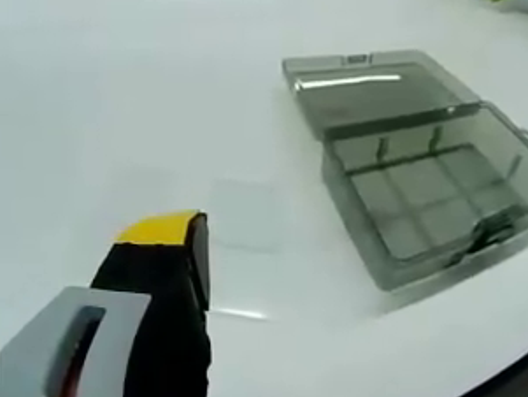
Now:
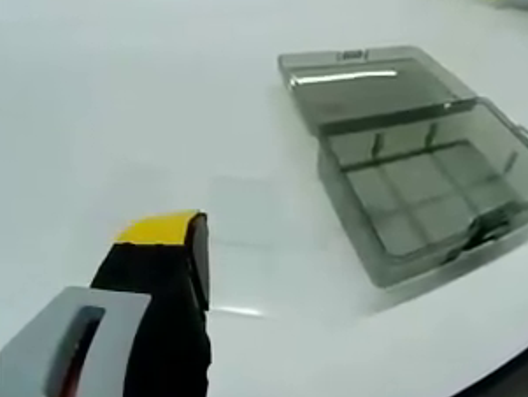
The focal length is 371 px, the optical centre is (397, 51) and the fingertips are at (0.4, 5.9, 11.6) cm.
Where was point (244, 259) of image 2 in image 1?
[246, 261]
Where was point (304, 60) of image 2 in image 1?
[309, 64]
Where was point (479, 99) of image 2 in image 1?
[483, 103]
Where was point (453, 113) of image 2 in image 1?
[457, 117]
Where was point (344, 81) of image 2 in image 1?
[349, 85]
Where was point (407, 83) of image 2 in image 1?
[411, 87]
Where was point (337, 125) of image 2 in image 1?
[342, 129]
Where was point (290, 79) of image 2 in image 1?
[294, 84]
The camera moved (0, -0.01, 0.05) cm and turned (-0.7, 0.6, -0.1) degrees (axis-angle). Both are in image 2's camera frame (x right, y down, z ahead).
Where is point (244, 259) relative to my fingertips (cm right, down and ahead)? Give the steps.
Match in image 1: (246, 261)
Lens distortion: too large to triangulate
Estimated depth: about 19.3 cm
Right of the camera: about -9.7 cm
Down from the camera: about 13.1 cm
From the fingertips = (right, down, depth) - fingertips = (-9.7, 13.1, 19.3) - (0.4, 5.9, 11.6) = (-10.1, 7.2, 7.7) cm
Would closing now pinch that exact spot? no
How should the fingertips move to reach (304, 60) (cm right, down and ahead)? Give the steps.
Match in image 1: (309, 64)
Lens distortion: small
With the camera's turn undone = (309, 64) rotated by (0.7, -0.6, 0.1) degrees = (305, 59)
Disparity in x = 305 - 304 = 1 px, too small to triangulate
Estimated depth: about 35.9 cm
Right of the camera: about -9.2 cm
Down from the camera: about 0.9 cm
From the fingertips = (right, down, depth) - fingertips = (-9.2, 0.9, 35.9) - (0.4, 5.9, 11.6) = (-9.6, -5.0, 24.3) cm
Would closing now pinch that exact spot? no
